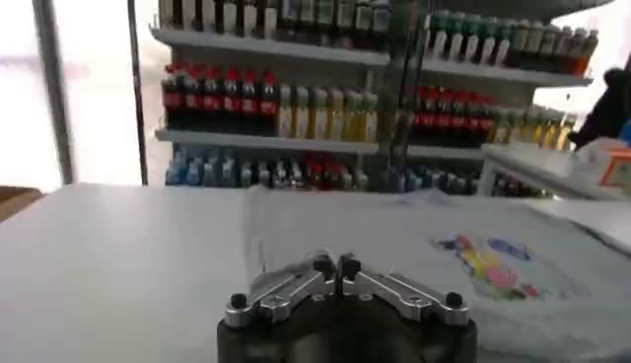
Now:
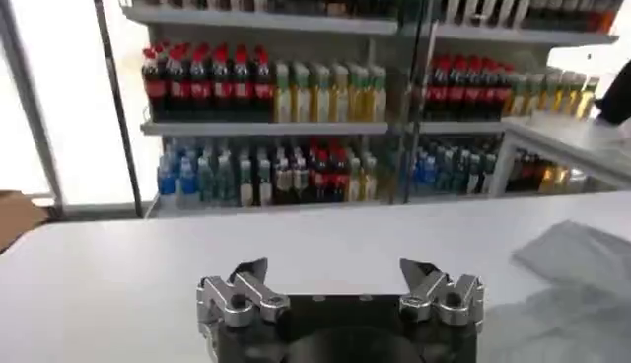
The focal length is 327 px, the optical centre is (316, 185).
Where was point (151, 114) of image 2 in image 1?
[166, 122]
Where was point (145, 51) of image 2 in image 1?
[166, 67]
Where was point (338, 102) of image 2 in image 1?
[334, 122]
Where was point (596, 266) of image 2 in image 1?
[515, 244]
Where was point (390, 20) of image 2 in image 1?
[383, 53]
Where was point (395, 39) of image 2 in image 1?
[388, 71]
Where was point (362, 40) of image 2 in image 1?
[361, 71]
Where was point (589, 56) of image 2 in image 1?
[567, 96]
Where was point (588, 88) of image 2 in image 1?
[566, 124]
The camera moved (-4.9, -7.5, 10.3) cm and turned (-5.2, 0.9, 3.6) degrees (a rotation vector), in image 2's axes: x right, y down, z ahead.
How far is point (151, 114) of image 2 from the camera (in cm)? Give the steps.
In image 1: (166, 122)
Lens distortion: small
With the camera's turn undone = (166, 122) rotated by (5.2, -0.9, -3.6) degrees = (152, 100)
Parallax in y = 100 - 114 = -14 px
Pixels from centre = 100 - 185 = -85 px
Depth = (focal length · move down - pixels from centre · move ahead) / parallax = (327 · (-7.5) - (-85) · 10.3) / (-14) = (-2452.5 - (-875.5)) / (-14) = -1577 / (-14) = 112.6 cm
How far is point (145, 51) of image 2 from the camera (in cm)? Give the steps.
In image 1: (166, 67)
Lens distortion: small
With the camera's turn undone = (166, 67) rotated by (5.2, -0.9, -3.6) degrees = (146, 42)
Parallax in y = 42 - 51 = -9 px, too small to triangulate
Depth ≈ 106.2 cm
